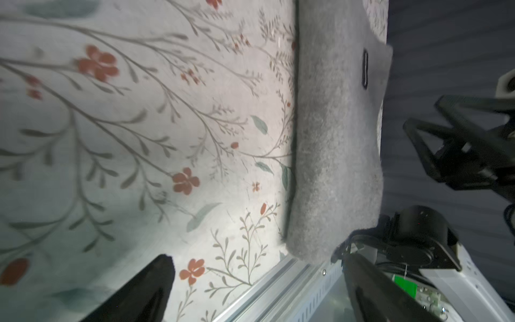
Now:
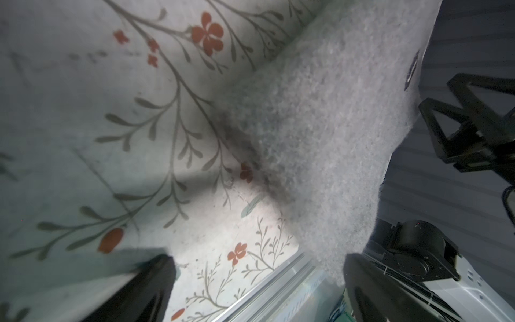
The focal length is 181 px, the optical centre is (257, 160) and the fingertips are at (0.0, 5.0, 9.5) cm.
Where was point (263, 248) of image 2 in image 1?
[228, 261]
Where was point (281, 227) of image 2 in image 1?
[248, 237]
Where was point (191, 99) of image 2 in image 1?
[90, 123]
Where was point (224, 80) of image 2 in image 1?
[128, 100]
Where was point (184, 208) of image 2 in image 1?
[106, 229]
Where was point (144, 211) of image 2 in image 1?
[54, 237]
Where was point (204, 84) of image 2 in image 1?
[103, 106]
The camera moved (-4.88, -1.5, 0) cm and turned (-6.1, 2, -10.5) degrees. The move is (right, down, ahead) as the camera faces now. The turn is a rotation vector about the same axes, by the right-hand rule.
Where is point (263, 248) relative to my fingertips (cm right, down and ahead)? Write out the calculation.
Same point in image 1: (228, 261)
Lens distortion: small
Corrected for the turn = (228, 261) rotated by (6.1, -2, 10.5) degrees = (208, 231)
Disparity in x = 208 − 263 = -55 px
Pixels from centre = 208 − 257 = -49 px
Depth = (focal length × move right − pixels from centre × move ahead) ÷ disparity = (181 × (-4.88) − (-49) × 0) ÷ (-55) = (-883.28 − 0) ÷ (-55) = -883.28 ÷ (-55) = 16.1 cm
Right of the camera ≈ 0.5 cm
Down from the camera ≈ 7.3 cm
Offset = (right, down, depth) − fingertips = (0.5, 7.3, 16.1) − (0.0, 5.0, 9.5) = (0.5, 2.3, 6.6) cm
Between the fingers? no
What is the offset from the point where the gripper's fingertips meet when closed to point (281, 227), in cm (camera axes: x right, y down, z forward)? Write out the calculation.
Same point in image 1: (248, 237)
Lens distortion: small
Corrected for the turn = (248, 237) rotated by (6.1, -2, 10.5) degrees = (230, 212)
Disparity in x = 230 − 281 = -51 px
Pixels from centre = 230 − 257 = -27 px
Depth = (focal length × move right − pixels from centre × move ahead) ÷ disparity = (181 × (-4.88) − (-27) × 0) ÷ (-51) = (-883.28 − 0) ÷ (-51) = -883.28 ÷ (-51) = 17.3 cm
Right of the camera ≈ 2.3 cm
Down from the camera ≈ 6.1 cm
Offset = (right, down, depth) − fingertips = (2.3, 6.1, 17.3) − (0.0, 5.0, 9.5) = (2.3, 1.1, 7.8) cm
Between the fingers? no
